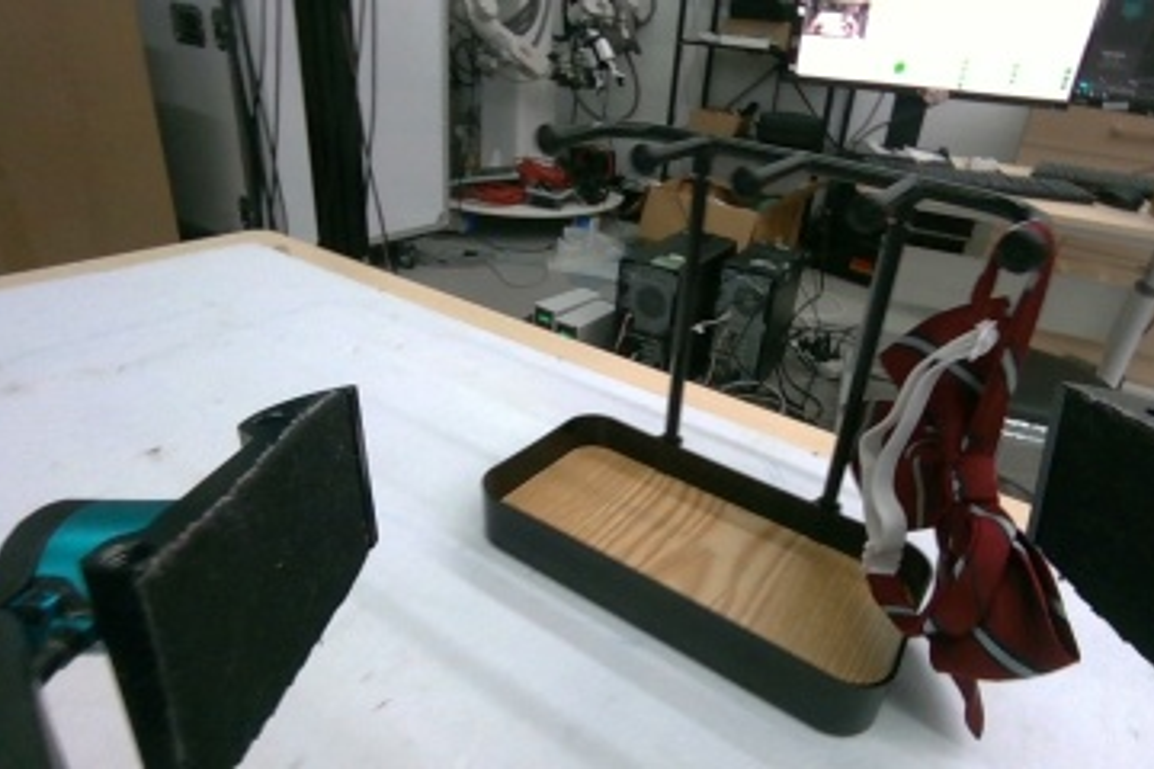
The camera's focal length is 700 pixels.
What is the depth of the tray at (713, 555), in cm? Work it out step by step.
Real span ≈ 20.1 cm
Edge pixels: (526, 449), (899, 662)
Span in pixels = √((899 - 526)² + (662 - 449)²) = 430 px
Distance = focal length × real span / span in pixels = 700 × 20.1 / 430 = 32.7 cm
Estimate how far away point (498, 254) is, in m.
2.73
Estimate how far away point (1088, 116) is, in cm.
203.1
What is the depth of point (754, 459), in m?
0.42
